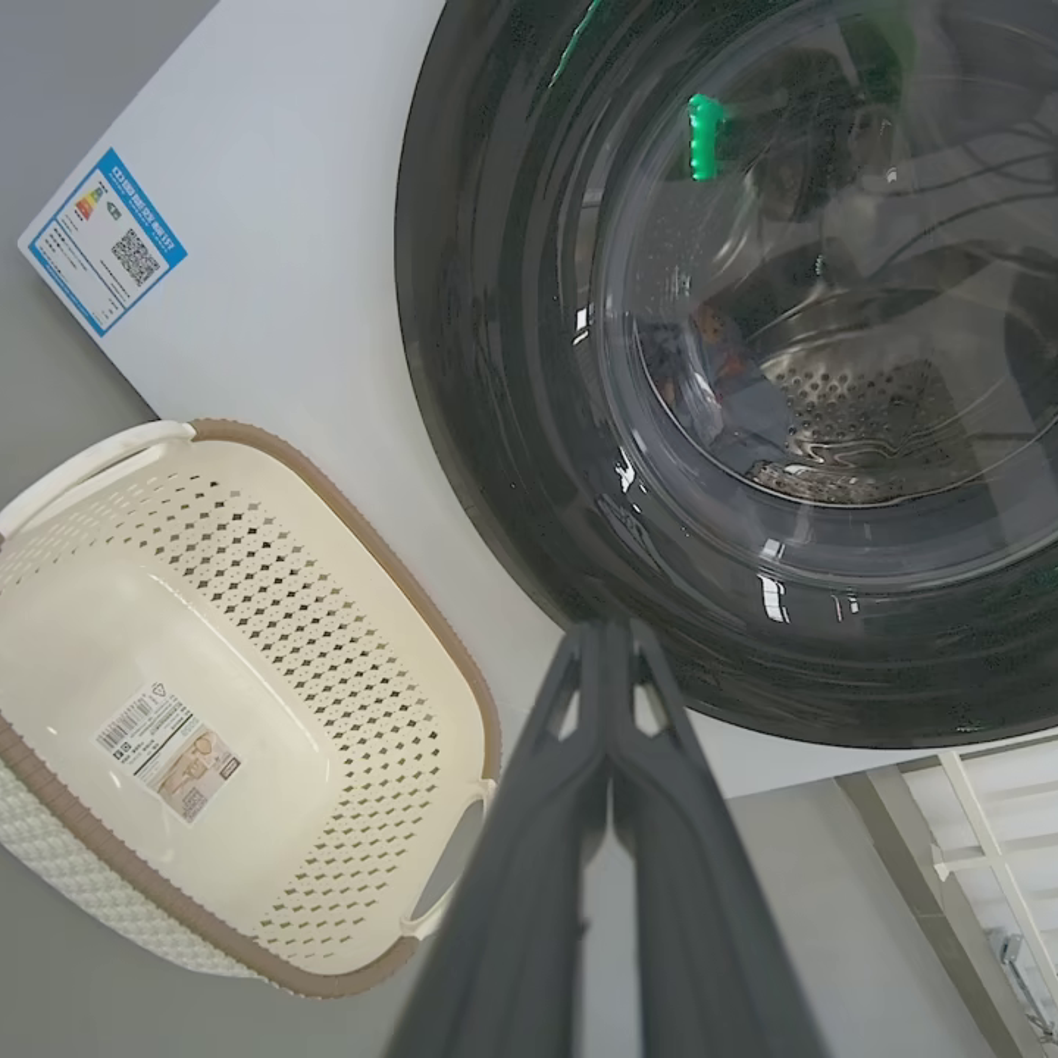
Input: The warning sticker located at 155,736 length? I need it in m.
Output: Around 0.077 m
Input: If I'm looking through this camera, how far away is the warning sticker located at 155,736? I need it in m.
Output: Around 0.425 m
